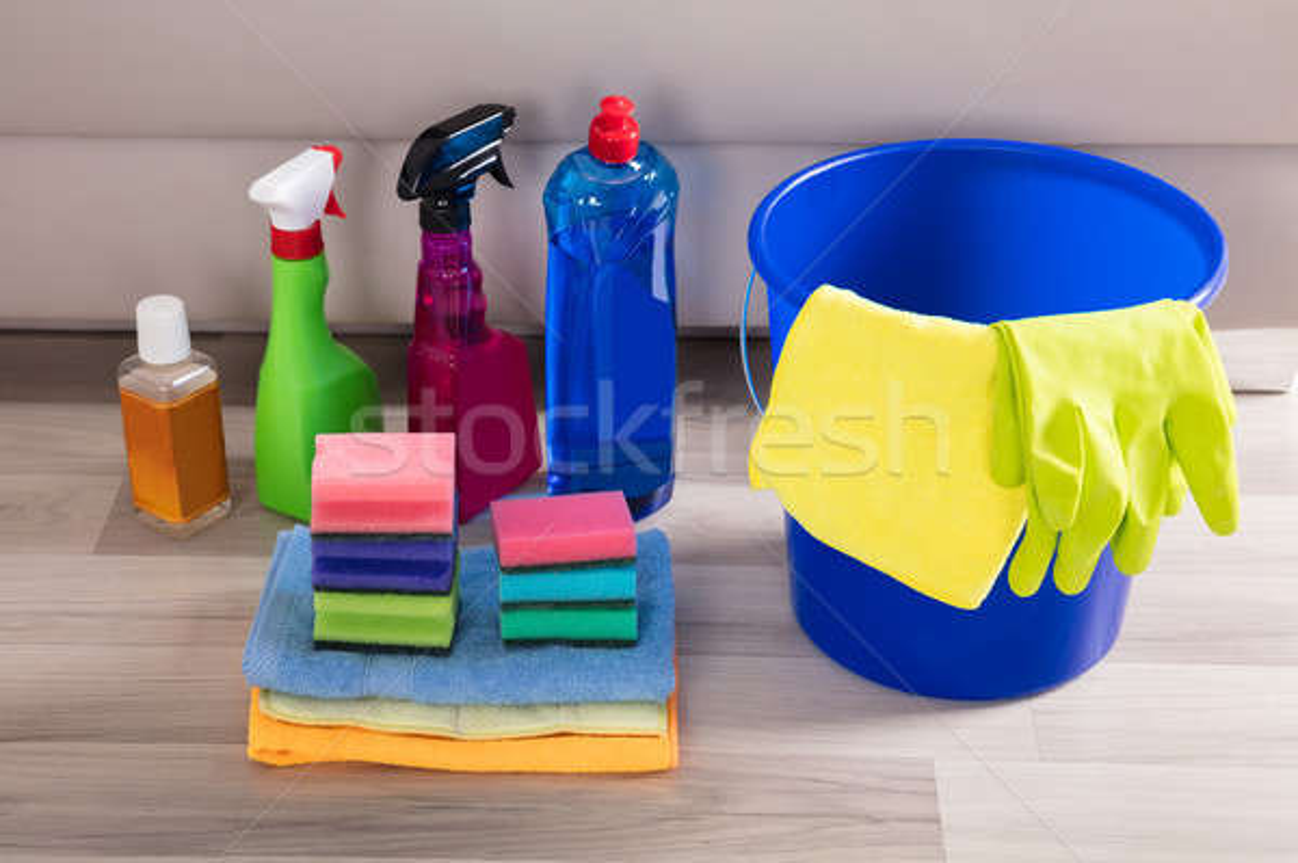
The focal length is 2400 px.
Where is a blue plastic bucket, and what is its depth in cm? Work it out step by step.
Pixel: (974, 275)
Edge pixels: (939, 695), (996, 141)
Apparent size = √((996 − 939)² + (695 − 141)²) = 557 px
True size ≈ 35.2 cm
Distance = focal length × true size ÷ apparent size = 2400 × 35.2 ÷ 557 = 151.7 cm
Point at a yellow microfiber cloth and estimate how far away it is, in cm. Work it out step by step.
Pixel: (461, 753)
Edge pixels: (249, 740), (678, 758)
Apparent size = √((678 − 249)² + (758 − 740)²) = 429 px
True size ≈ 24.6 cm
Distance = focal length × true size ÷ apparent size = 2400 × 24.6 ÷ 429 = 137.6 cm
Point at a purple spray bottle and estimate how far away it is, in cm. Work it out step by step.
Pixel: (457, 316)
Edge pixels: (444, 122), (483, 507)
Apparent size = √((483 − 444)² + (507 − 122)²) = 387 px
True size ≈ 25.0 cm
Distance = focal length × true size ÷ apparent size = 2400 × 25.0 ÷ 387 = 155.0 cm
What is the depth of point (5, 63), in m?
1.57
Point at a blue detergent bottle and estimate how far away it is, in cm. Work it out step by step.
Pixel: (611, 316)
Edge pixels: (611, 96), (632, 511)
Apparent size = √((632 − 611)² + (511 − 96)²) = 416 px
True size ≈ 26.8 cm
Distance = focal length × true size ÷ apparent size = 2400 × 26.8 ÷ 416 = 154.6 cm
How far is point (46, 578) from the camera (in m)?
1.52
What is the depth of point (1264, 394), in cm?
171.8
